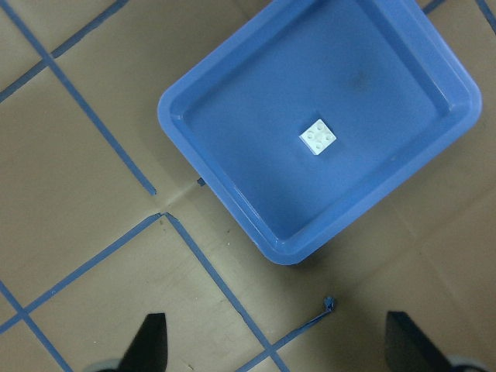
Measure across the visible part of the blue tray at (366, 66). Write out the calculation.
Actual size ~ 33.1 cm
Opposite edges: (214, 191), (427, 20)
Apparent size = sqrt((427 - 214)**2 + (191 - 20)**2) = 273 px
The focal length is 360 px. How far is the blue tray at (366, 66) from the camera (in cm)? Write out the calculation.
Depth = focal length * actual size / apparent size = 360 * 33.1 / 273 = 43.6 cm
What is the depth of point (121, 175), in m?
0.469
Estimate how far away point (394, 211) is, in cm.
47.8
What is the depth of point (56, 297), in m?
0.479
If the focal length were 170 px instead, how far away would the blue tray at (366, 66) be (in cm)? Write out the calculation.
Depth = focal length * actual size / apparent size = 170 * 33.1 / 273 = 20.6 cm
